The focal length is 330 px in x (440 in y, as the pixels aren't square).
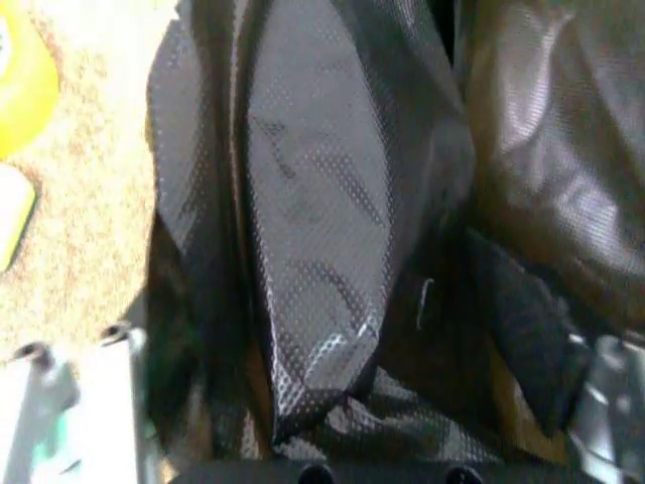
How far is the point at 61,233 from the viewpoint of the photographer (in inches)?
12.06

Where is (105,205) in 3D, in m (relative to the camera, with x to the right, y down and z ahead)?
(-0.208, -0.030, 0.318)

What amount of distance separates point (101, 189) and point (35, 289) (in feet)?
0.284

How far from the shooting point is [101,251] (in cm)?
30.9

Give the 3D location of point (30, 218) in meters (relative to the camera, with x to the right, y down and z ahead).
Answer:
(-0.269, -0.020, 0.304)

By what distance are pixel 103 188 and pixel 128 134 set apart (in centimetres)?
4.8

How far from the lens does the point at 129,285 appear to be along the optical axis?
30.6 cm

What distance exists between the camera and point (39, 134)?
0.319 m

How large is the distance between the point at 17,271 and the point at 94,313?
0.073 metres

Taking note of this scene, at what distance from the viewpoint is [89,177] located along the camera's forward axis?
32.0 centimetres

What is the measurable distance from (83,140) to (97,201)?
5.1 centimetres

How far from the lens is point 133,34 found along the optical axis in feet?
1.158

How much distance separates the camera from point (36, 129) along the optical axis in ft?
1.040

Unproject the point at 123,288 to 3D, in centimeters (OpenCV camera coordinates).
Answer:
(-18.3, 2.9, 30.5)

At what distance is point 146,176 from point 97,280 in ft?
0.284

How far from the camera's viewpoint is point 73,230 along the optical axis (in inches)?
12.14

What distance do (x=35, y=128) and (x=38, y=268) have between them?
0.104 meters

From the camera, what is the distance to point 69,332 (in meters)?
0.291
